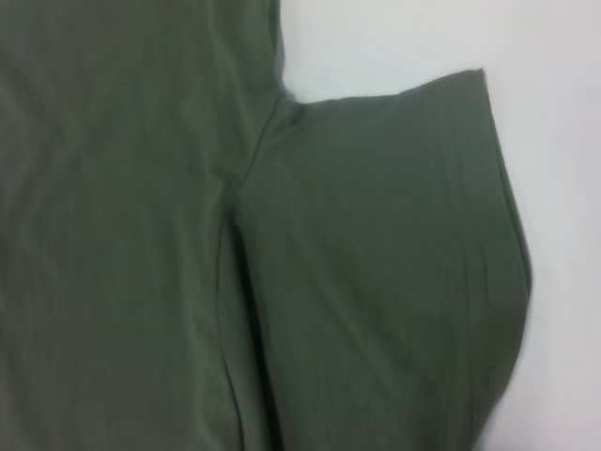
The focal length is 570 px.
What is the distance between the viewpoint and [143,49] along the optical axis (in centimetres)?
32.1

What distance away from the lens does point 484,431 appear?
0.197 m

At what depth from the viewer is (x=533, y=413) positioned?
0.192m

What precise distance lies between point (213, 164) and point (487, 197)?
12.8 cm

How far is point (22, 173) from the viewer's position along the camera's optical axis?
339 millimetres

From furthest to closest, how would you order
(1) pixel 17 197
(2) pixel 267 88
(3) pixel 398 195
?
(1) pixel 17 197 > (2) pixel 267 88 > (3) pixel 398 195

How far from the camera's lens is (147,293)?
0.270m

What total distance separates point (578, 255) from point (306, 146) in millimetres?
122

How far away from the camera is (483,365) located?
20.1 centimetres

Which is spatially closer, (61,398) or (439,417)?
(439,417)

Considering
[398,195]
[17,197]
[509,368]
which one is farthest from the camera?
[17,197]

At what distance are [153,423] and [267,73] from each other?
0.168 m

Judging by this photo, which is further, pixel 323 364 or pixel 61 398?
pixel 61 398

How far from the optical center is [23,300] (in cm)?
31.1

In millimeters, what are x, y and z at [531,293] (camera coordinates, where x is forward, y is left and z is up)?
(202, -79, -24)

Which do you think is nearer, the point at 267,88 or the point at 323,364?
the point at 323,364

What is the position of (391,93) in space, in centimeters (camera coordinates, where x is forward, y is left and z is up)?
(24.9, -3.7, 5.8)

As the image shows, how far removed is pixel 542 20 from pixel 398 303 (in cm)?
12.6

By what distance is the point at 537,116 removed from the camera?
0.714 ft

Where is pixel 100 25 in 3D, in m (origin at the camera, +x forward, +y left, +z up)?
(0.344, 0.123, 0.120)

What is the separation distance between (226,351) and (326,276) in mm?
53

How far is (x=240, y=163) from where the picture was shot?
26.8 centimetres

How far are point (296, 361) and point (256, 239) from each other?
5.7cm
